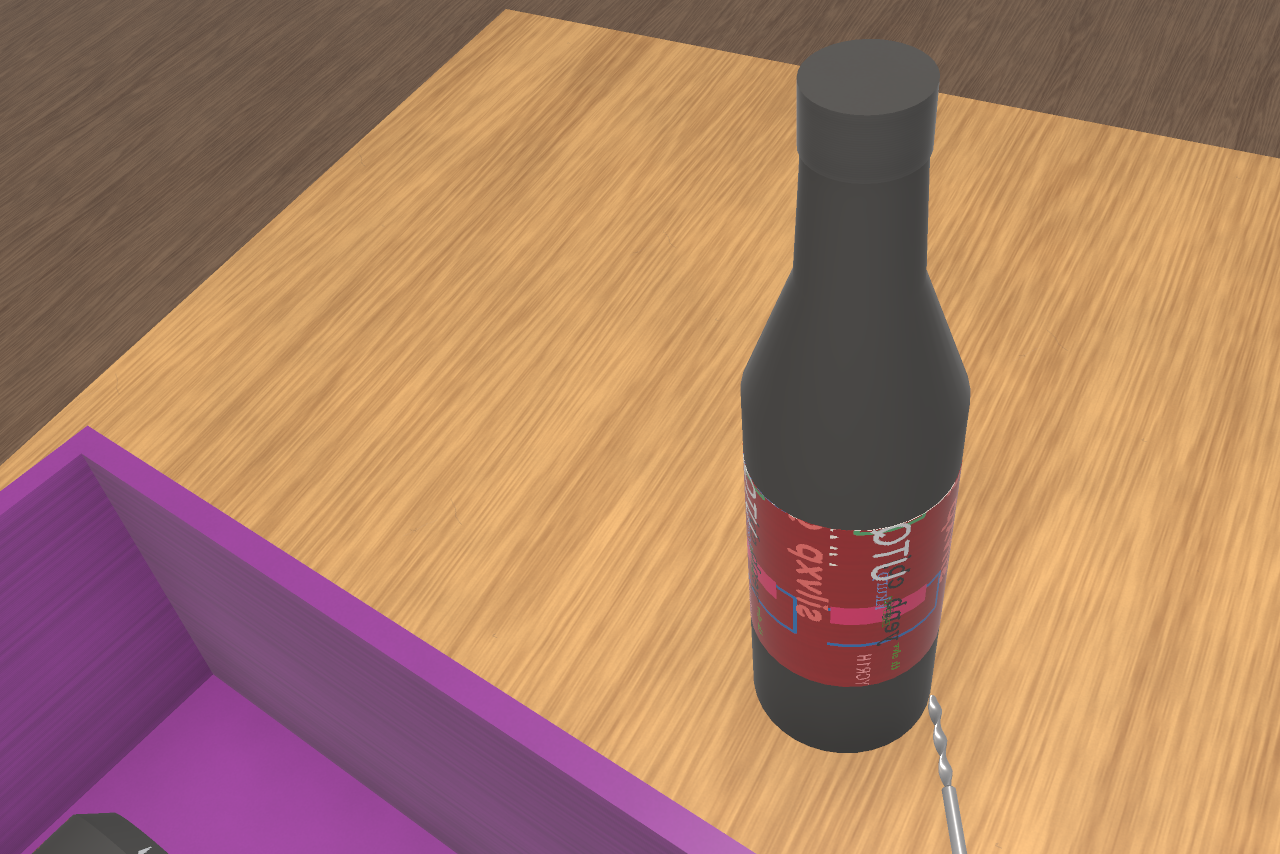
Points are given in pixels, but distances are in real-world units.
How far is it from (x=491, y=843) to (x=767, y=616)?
104mm

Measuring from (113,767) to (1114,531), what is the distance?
0.362m

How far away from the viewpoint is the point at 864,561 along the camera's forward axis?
0.345 m

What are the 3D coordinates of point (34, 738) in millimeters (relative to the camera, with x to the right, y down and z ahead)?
(-189, 97, 402)

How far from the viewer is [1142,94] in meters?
2.207

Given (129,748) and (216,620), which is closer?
(216,620)

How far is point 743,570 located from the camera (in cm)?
47.3

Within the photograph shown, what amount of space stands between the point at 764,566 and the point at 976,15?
7.548 ft

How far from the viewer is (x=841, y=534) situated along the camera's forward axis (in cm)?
33.7

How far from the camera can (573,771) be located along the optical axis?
28.9 cm

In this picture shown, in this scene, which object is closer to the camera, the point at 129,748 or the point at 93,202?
the point at 129,748

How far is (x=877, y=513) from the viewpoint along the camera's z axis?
33.1 cm

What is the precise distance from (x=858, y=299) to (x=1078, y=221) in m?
0.340

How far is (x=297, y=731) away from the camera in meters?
0.433

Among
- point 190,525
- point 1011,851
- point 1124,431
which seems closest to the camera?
point 190,525

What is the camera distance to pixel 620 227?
621 mm

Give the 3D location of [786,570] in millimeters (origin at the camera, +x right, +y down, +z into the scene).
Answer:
(41, 40, 360)

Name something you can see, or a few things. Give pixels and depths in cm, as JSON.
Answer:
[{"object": "bottle", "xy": [854, 416], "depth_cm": 31.2}]
